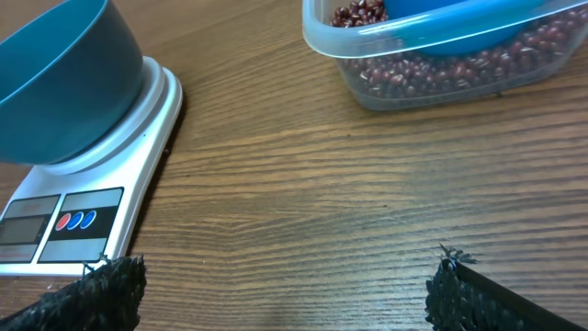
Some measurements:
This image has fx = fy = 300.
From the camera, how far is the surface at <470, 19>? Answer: roughly 12.8 centimetres
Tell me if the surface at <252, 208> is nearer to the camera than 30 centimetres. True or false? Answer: true
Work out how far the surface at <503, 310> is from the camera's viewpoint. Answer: roughly 6.6 centimetres
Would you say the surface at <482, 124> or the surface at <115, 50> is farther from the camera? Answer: the surface at <115, 50>
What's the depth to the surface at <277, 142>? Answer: roughly 22.5 centimetres
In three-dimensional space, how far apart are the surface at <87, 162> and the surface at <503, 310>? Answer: roughly 27.7 centimetres
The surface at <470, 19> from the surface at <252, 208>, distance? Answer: roughly 15.6 centimetres
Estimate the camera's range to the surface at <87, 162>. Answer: roughly 24.0 centimetres
